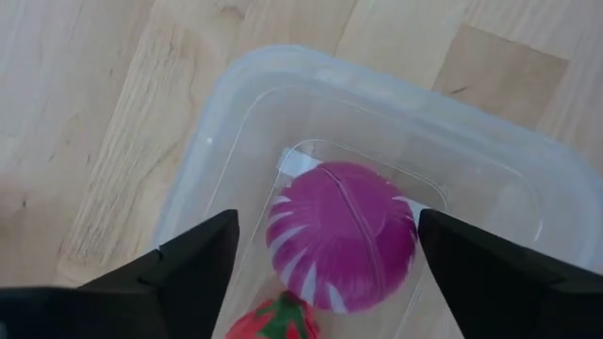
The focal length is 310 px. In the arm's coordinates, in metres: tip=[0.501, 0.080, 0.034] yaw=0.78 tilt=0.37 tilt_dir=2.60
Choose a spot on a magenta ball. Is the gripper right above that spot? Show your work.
Magenta ball: at (342, 232)
Going straight down, the gripper lands at: (332, 225)
Offset right in the image: about 0.003 m
Offset up in the image: about 0.000 m
Image right, in the arm's axes = (cos(yaw), sin(yaw)) = (cos(0.78), sin(0.78)) = (0.711, 0.703)
Image up, in the arm's axes = (-sin(yaw), cos(yaw)) = (-0.703, 0.711)
Move = offset right * image right + offset up * image up = 0.003 * (0.711, 0.703) + 0.000 * (-0.703, 0.711) = (0.002, 0.002) m
New position = tip + move = (0.501, 0.080) + (0.002, 0.002) = (0.503, 0.082) m
Distance to move = sqrt(0.002^2 + 0.002^2) = 0.003 m
Lined up (within 0.02 m)? 0.003 < 0.02, so yes
